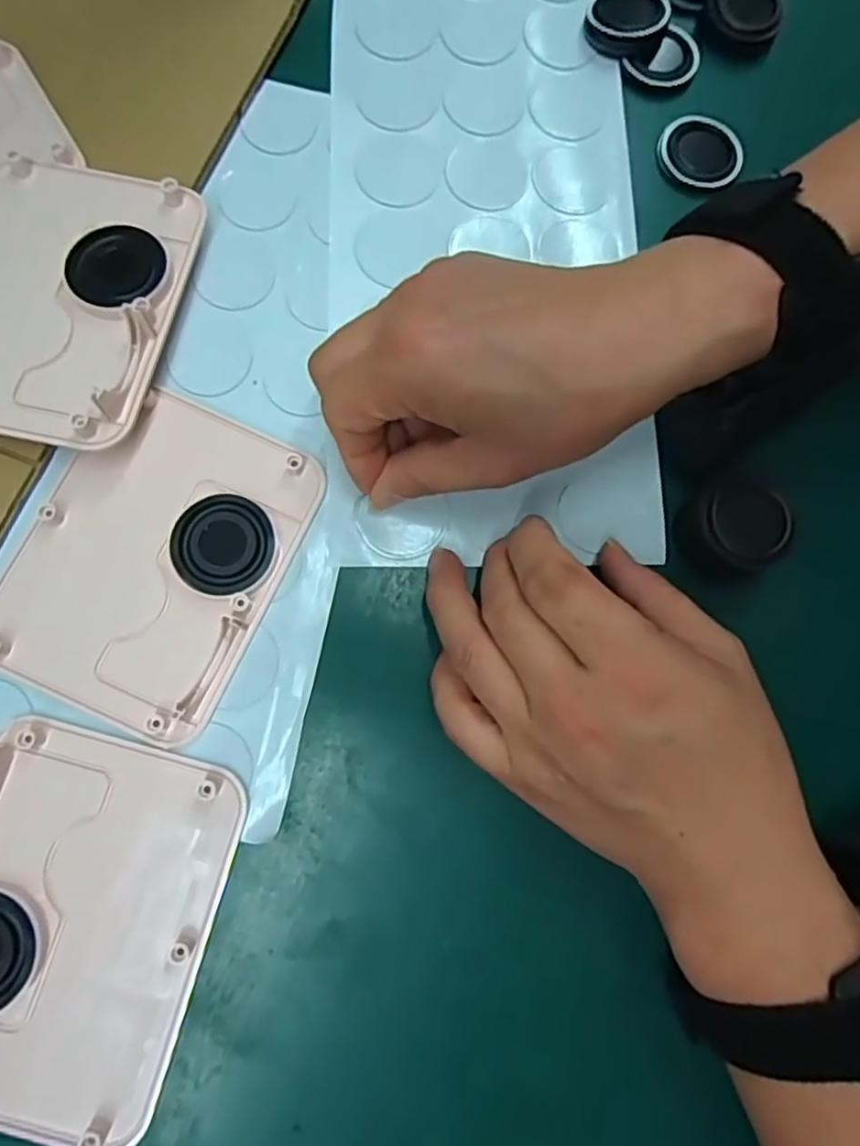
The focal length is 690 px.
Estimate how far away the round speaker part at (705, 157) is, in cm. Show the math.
Endpoints: (656, 153), (744, 153)
Real size ~ 4.2 cm
Size in pixels = 744 - 656 = 88 px
Distance = focal length * real size / size in pixels = 690 * 4.2 / 88 = 32.9 cm
